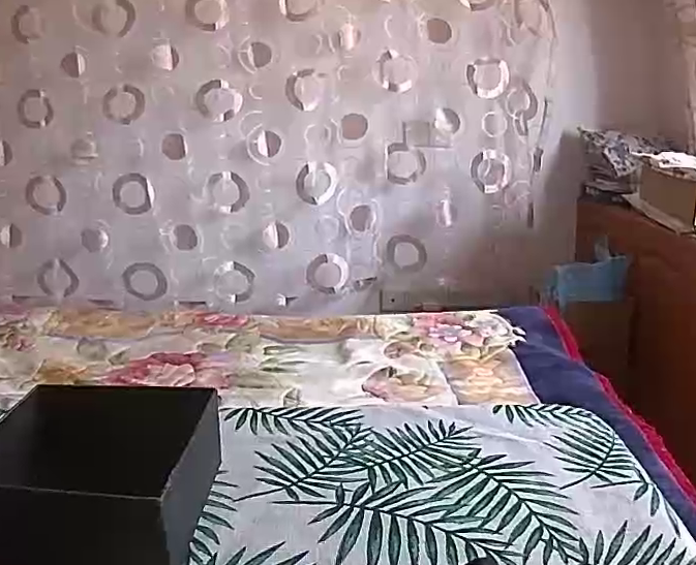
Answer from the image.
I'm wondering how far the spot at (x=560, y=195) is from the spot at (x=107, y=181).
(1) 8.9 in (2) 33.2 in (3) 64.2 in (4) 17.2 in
(3)
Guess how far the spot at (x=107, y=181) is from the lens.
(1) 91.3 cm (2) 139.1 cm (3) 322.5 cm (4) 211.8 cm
(4)
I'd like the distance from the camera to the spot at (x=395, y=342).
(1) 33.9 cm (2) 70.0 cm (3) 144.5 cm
(3)
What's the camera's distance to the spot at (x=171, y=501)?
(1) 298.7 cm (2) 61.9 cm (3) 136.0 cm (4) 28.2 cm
(4)
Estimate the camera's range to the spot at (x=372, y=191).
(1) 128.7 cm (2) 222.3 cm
(2)
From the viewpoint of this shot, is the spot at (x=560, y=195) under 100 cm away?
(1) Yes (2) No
(2)
